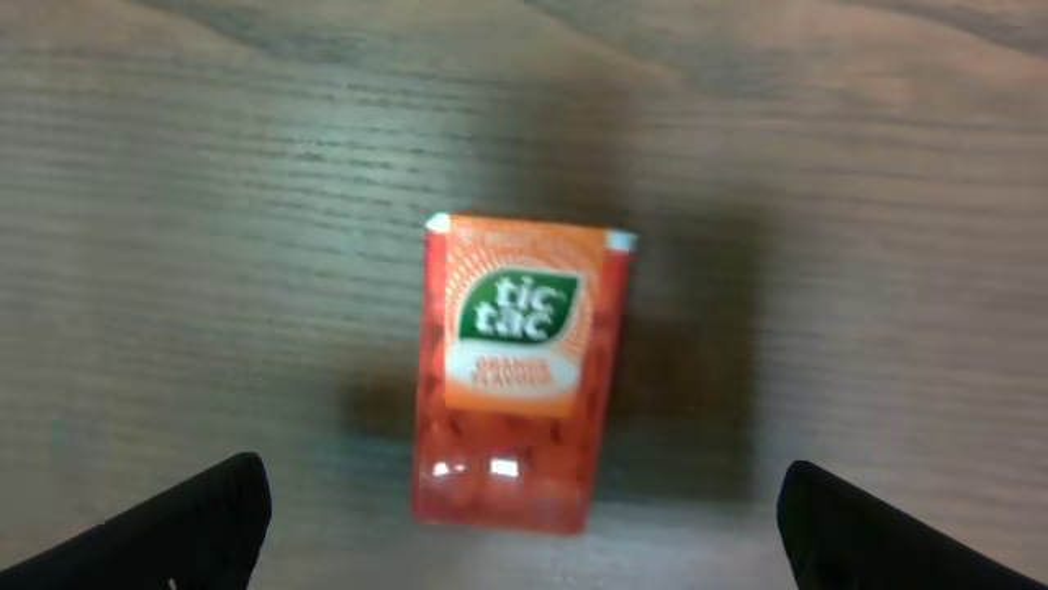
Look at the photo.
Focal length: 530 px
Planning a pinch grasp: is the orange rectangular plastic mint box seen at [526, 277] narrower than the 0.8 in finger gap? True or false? False
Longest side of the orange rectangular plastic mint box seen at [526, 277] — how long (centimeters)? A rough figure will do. 6 cm
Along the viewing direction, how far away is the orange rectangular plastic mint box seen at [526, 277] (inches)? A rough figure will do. 4 in
